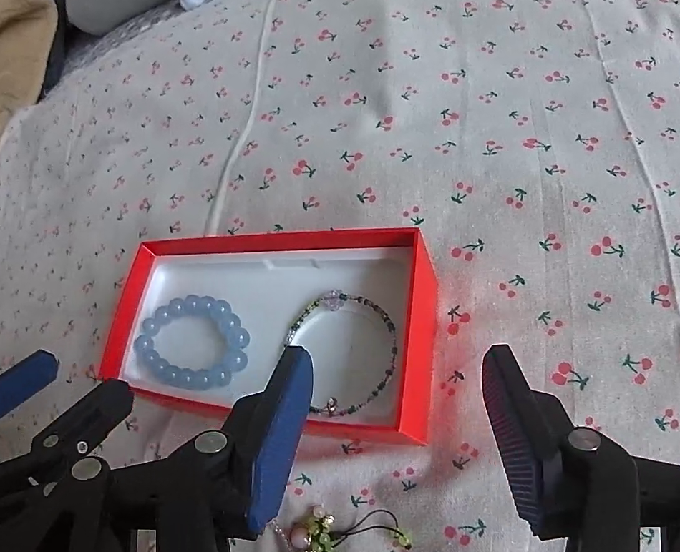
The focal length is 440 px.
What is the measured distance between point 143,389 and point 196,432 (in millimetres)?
57

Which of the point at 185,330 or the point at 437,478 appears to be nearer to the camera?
the point at 437,478

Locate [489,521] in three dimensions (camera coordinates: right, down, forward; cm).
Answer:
(6.4, 11.4, 17.0)

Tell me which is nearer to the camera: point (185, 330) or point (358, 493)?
point (358, 493)

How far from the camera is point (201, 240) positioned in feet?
0.81

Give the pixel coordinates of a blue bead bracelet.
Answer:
(191, 343)

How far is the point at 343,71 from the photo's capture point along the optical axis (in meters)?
0.34

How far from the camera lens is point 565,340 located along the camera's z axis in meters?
0.20

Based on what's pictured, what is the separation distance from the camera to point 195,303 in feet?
0.80

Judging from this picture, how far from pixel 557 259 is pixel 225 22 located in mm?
415

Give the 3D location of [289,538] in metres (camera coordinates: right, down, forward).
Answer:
(-0.031, 0.139, 0.203)

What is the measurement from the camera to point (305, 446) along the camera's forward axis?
0.22 meters

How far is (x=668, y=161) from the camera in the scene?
0.21 meters

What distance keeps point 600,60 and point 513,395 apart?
12.07 inches

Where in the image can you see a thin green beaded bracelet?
(351, 350)

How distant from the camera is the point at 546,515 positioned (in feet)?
0.21

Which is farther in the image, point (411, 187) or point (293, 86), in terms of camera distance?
point (293, 86)

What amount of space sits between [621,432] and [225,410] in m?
0.18

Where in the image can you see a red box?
(425,326)

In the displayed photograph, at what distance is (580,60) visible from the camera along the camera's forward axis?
10.76 inches
